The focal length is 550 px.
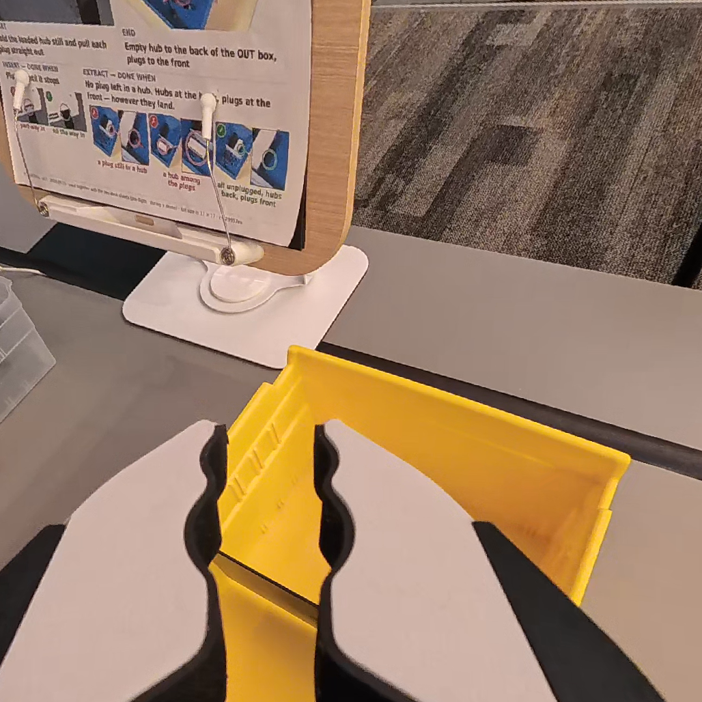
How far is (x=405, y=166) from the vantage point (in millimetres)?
1995

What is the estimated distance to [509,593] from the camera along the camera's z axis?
0.262 feet

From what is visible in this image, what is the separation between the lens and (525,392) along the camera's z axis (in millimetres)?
460

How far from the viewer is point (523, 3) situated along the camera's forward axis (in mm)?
2628

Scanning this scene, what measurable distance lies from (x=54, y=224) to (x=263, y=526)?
527 millimetres

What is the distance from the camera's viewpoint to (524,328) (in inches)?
19.95

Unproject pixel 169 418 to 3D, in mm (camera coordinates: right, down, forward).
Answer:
(-167, 65, 476)

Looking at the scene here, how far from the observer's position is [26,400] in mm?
508

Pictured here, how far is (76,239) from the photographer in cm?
67.3

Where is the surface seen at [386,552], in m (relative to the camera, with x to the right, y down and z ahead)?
(0.005, 0.033, 0.086)

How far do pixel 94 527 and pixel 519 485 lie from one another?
1.024ft

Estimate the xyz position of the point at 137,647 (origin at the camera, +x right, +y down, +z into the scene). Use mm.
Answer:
(-28, 39, 63)

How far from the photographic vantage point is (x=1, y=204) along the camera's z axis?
749 mm

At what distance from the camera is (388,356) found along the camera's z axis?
50.0 cm

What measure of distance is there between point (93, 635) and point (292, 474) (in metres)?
0.352
